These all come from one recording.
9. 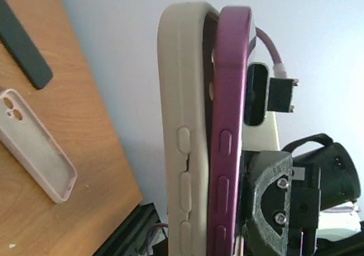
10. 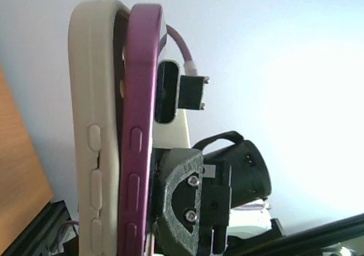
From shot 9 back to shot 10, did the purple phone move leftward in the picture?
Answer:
Yes.
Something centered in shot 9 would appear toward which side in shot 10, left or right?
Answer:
Left.
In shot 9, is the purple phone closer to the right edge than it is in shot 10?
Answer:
Yes.
